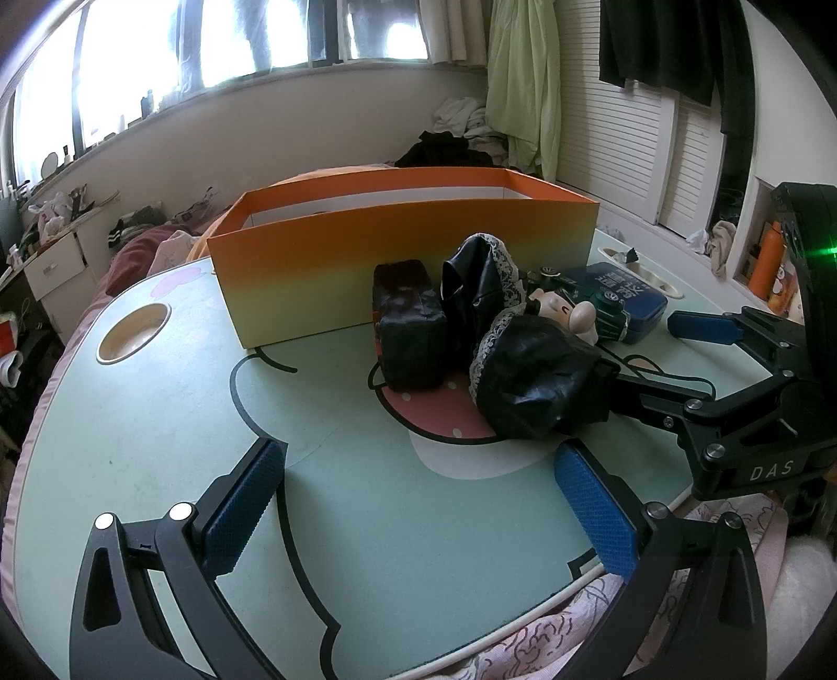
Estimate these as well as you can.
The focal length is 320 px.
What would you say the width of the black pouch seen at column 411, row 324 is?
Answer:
Best guess: 0.027 meters.
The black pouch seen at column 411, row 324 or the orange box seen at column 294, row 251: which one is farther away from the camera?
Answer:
The orange box, I'd say.
